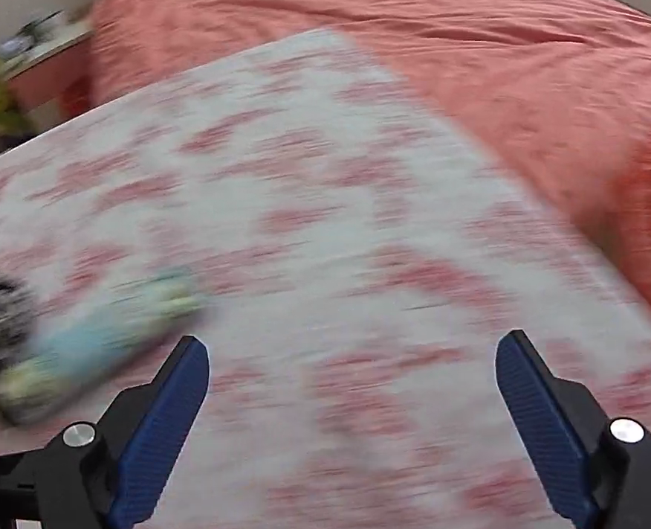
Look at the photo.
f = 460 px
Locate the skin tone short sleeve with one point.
Not found
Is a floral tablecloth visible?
Yes
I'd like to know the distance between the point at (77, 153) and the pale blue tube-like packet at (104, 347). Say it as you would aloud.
Twenty-one centimetres
